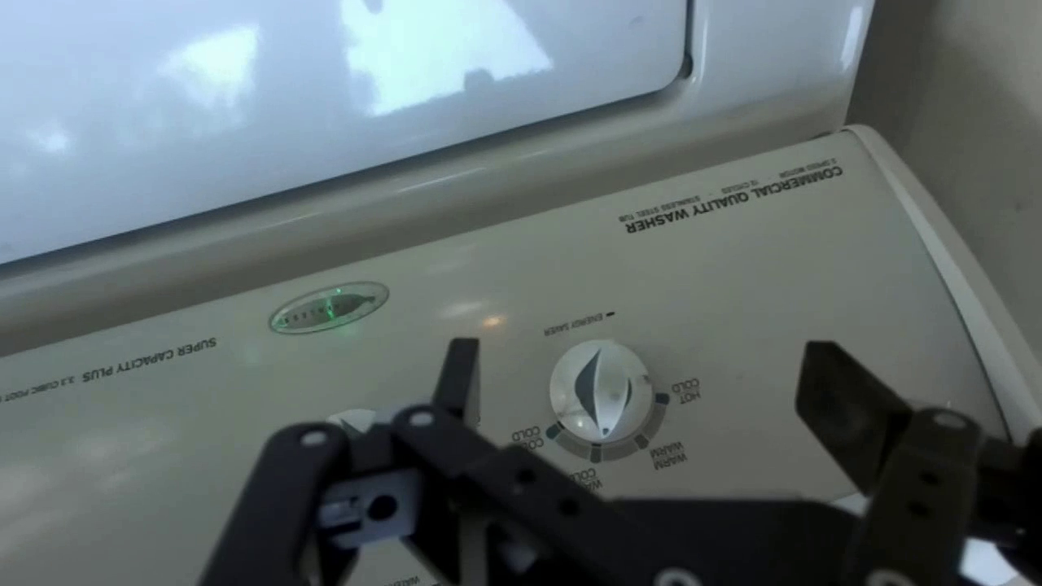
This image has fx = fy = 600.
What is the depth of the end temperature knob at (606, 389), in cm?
22.7
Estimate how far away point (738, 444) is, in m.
0.232
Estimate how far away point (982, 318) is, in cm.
23.3
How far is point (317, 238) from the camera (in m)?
0.268
